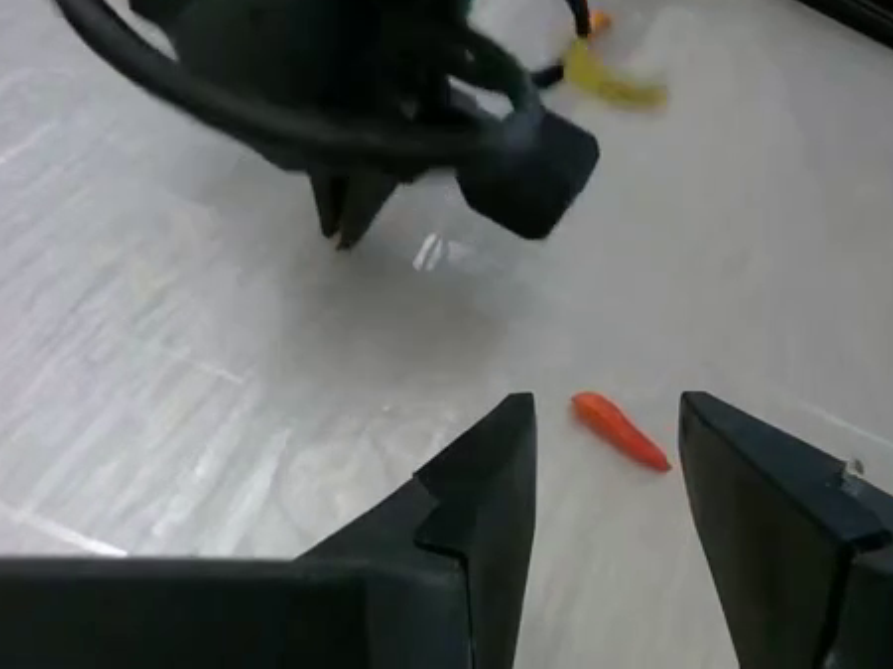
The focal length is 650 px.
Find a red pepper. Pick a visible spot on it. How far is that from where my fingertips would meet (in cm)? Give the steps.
Where the fingertips would meet: at (604, 430), depth ≈ 11.0 cm
Red pepper: at (594, 407), depth ≈ 30.6 cm
Forward = object depth − fingertip depth = 30.6 − 11.0 = 19.6 cm
Right of the fingertips ≈ 1.3 cm
Down from the fingertips ≈ 2.3 cm
Distance = √(forward² + right² + down²) = √(19.6² + 1.3² + 2.3²) = 19.8 cm
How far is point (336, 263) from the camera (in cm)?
31.3
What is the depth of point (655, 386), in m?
0.33
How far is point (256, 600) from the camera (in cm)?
3.5
